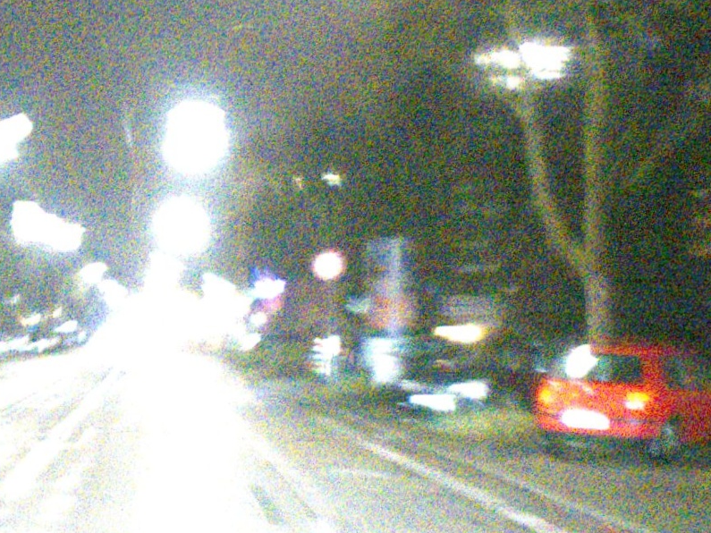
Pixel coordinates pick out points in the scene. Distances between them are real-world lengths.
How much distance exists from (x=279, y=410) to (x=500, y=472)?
66.3 ft

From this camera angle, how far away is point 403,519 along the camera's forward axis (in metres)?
12.5

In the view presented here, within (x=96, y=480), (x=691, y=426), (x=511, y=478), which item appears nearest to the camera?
(x=96, y=480)

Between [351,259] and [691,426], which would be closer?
[691,426]

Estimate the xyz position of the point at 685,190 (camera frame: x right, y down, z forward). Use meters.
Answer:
(6.35, -1.40, 29.17)

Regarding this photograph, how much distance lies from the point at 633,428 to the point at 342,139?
19471 mm

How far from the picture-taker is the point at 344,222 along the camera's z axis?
121 feet

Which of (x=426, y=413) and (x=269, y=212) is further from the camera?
(x=269, y=212)

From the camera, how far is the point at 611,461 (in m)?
18.8

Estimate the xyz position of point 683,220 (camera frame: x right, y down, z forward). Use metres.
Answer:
(6.40, -0.85, 29.52)

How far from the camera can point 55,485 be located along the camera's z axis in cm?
1420

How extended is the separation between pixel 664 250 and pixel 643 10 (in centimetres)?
586

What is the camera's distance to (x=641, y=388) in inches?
732

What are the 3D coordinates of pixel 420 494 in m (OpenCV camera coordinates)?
(0.65, 2.16, 14.52)

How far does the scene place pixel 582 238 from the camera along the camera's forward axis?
24582 mm

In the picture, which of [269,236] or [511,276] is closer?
[269,236]

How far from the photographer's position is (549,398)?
19235 millimetres

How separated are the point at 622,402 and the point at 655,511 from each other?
17.5 ft

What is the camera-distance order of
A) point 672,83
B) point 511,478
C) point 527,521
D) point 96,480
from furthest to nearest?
point 672,83 → point 511,478 → point 96,480 → point 527,521

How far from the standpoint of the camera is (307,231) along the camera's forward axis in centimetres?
3702

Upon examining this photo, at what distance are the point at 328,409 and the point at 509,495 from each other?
1839 cm

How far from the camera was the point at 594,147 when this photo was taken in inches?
963

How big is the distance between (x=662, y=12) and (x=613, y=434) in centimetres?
932
